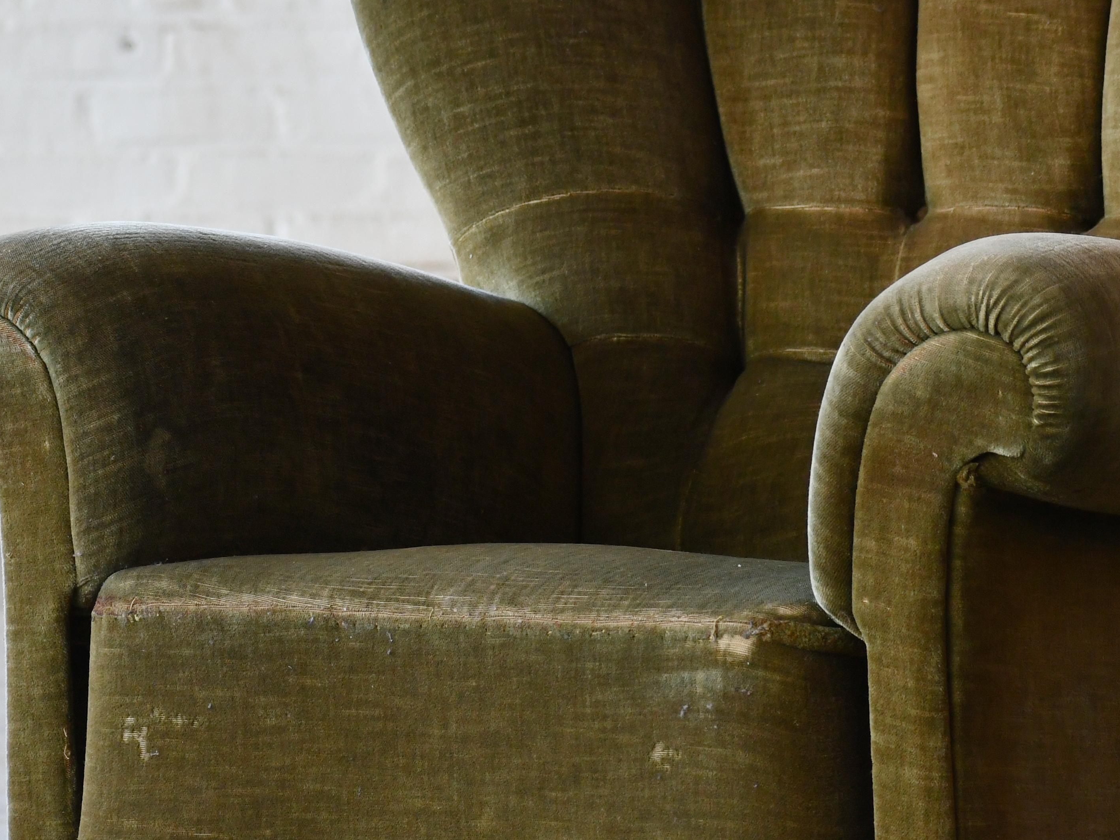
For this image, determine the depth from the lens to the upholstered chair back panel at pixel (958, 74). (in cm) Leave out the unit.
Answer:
236.1
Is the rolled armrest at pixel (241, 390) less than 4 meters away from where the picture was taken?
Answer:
Yes
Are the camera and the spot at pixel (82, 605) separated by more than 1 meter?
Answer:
Yes
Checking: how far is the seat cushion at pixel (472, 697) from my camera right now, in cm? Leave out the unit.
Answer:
182.2
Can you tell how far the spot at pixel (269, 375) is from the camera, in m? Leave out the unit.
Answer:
2.055
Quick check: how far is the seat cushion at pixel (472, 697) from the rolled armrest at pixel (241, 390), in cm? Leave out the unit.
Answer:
32.5
